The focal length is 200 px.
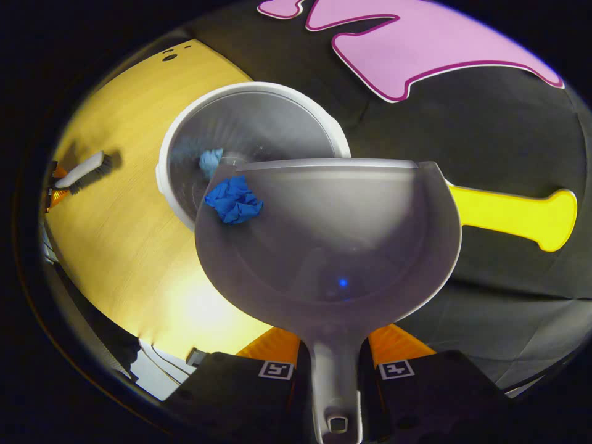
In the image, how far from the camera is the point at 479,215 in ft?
0.741

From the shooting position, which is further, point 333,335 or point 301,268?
point 301,268

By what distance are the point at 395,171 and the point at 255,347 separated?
0.184 meters

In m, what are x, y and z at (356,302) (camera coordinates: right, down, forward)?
(0.044, 0.070, 0.133)

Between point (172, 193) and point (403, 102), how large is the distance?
30.8 cm

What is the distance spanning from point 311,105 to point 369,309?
0.248 meters

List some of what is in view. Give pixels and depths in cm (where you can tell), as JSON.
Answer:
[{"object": "white bin", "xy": [250, 123]}, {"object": "dustpan", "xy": [330, 246], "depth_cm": 16.1}]

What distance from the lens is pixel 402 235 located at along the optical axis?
0.485 feet

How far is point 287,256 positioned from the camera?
164mm

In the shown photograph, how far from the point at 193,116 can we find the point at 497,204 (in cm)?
42.7

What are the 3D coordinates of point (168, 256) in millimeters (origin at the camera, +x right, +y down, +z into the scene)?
(-246, 70, 312)

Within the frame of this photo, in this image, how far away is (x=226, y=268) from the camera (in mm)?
141

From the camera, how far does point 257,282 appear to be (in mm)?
152

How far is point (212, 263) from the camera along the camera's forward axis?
13.2cm

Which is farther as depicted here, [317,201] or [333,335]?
[317,201]

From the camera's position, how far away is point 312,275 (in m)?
0.153

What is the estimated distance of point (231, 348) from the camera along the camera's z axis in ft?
1.273

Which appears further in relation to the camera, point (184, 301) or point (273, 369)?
point (184, 301)
